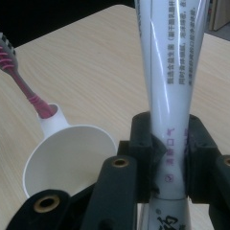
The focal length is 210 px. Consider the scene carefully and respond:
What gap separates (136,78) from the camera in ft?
1.240

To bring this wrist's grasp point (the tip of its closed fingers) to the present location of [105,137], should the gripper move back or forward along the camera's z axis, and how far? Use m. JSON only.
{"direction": "forward", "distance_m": 0.081}

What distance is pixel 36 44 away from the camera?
1.716ft

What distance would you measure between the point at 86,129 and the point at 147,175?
0.129 meters

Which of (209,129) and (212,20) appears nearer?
(209,129)

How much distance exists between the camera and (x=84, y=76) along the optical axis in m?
0.410

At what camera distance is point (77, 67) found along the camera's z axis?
432 millimetres

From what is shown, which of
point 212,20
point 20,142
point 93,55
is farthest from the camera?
point 212,20

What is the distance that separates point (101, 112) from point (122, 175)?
27.8 cm

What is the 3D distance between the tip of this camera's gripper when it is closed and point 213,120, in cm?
21.4

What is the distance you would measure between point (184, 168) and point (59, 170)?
15.5cm

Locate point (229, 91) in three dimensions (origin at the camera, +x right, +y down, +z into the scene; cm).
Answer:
(18.8, -3.9, 31.9)

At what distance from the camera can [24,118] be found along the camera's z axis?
361 millimetres

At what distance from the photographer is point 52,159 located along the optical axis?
0.199m

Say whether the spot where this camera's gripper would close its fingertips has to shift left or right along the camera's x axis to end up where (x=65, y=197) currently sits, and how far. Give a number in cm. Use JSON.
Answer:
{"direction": "left", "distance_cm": 3.8}

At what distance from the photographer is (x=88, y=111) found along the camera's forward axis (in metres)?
0.344

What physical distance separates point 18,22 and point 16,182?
0.455m

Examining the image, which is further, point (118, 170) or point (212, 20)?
point (212, 20)

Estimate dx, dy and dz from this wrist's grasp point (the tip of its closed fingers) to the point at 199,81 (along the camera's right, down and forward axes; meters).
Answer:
(0.123, -0.064, 0.236)

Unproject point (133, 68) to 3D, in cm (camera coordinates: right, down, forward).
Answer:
(3.7, -9.0, 40.1)

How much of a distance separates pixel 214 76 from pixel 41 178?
313 mm

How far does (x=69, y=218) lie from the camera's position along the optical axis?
5.9cm

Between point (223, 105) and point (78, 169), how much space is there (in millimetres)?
231

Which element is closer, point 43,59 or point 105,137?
point 105,137

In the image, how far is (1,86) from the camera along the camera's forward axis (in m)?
0.430

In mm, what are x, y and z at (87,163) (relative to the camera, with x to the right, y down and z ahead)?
(-28, 51, 224)

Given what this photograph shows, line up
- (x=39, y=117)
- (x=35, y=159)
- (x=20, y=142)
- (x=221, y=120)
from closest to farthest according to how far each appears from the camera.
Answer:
(x=35, y=159), (x=39, y=117), (x=221, y=120), (x=20, y=142)
